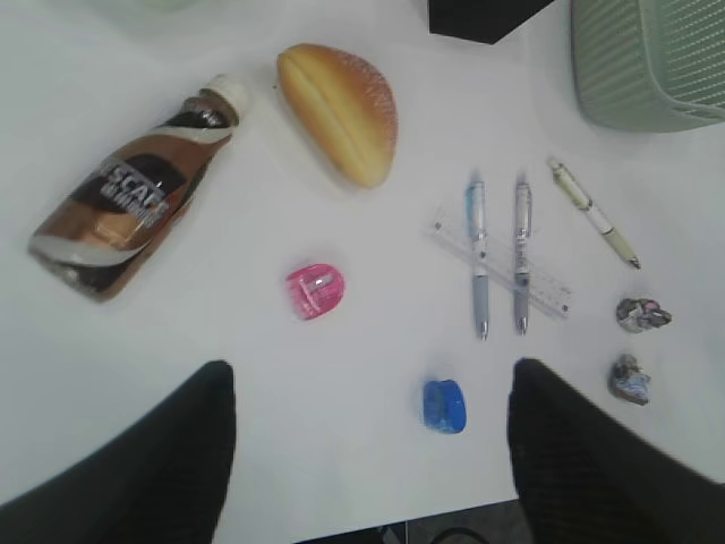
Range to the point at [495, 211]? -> It's roughly 504 mm from the lens.
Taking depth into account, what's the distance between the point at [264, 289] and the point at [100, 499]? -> The distance is about 338 mm.
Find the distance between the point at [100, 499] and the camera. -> Approximately 71 mm.
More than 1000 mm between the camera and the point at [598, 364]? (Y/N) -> N
